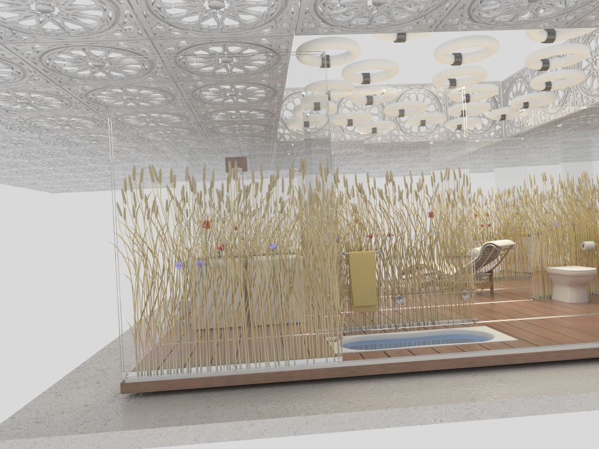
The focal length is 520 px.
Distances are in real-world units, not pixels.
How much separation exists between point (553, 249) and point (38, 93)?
672 centimetres

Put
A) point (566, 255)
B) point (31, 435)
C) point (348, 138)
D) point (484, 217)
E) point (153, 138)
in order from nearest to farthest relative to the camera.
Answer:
point (31, 435)
point (153, 138)
point (348, 138)
point (566, 255)
point (484, 217)

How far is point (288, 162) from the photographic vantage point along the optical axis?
14.1ft

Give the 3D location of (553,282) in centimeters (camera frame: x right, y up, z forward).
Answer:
(343, -79, 702)

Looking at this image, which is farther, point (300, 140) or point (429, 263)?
point (429, 263)

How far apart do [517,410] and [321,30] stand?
3.38 m

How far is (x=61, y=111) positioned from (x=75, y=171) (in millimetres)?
6013

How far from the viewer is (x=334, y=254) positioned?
432 centimetres

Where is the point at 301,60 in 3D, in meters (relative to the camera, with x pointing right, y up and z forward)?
(0.02, 1.37, 4.32)

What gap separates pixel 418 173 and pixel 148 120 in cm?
292

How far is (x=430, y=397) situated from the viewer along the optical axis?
3.83 m

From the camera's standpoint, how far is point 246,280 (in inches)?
168

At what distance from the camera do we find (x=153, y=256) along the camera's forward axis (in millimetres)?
4204

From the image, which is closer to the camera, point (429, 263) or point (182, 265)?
point (182, 265)

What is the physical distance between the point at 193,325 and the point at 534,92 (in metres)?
8.27

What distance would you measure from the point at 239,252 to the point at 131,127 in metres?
1.34

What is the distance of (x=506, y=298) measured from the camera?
7.30 meters

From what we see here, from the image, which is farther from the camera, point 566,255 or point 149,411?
point 566,255

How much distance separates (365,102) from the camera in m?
5.62

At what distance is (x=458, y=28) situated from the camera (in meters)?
4.51

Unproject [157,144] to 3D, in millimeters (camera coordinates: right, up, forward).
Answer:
(-1158, 654, 4217)

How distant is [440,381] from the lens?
166 inches

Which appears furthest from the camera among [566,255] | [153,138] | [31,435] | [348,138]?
[566,255]
